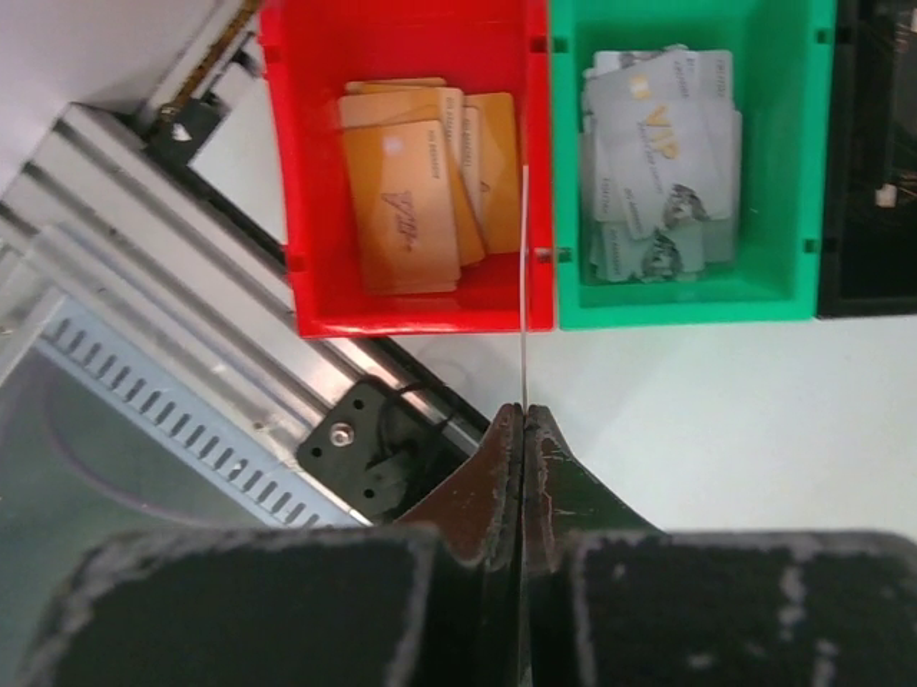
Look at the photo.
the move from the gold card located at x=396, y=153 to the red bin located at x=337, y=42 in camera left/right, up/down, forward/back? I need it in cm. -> left by 2.8, up by 5.4, back by 1.3
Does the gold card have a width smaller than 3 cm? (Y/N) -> N
